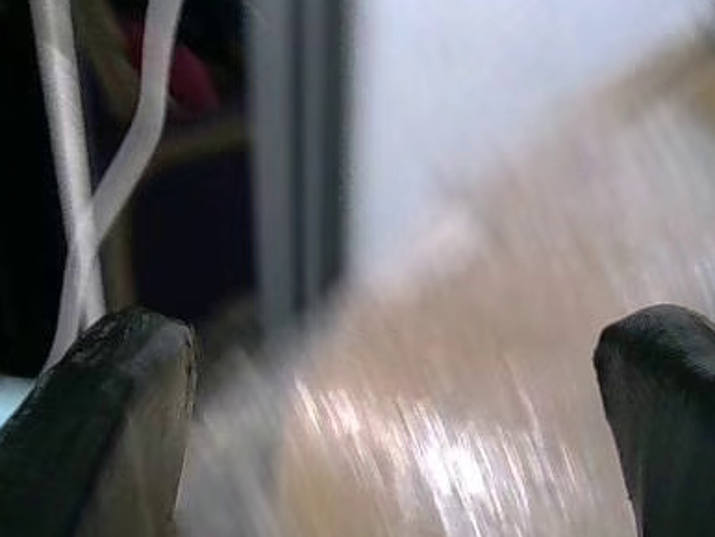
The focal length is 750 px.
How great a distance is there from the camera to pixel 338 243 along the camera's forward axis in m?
0.84

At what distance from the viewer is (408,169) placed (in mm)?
811

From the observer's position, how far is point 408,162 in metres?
0.81

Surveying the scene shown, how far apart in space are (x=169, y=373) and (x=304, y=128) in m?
0.72

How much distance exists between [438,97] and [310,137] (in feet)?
0.45

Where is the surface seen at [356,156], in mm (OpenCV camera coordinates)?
(-2, -122, 817)

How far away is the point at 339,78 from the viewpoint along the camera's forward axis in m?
0.77

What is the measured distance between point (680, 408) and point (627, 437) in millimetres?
17

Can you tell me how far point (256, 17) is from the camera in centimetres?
74.4

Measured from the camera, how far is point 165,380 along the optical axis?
0.09 meters

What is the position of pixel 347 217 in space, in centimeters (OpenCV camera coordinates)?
(-1.2, -5.7, 83.4)

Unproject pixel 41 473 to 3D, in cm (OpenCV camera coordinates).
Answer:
(-2.7, 1.7, 6.2)

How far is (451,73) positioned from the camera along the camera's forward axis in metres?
0.75

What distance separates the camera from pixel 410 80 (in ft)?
2.55

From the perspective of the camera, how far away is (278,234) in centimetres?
84.5
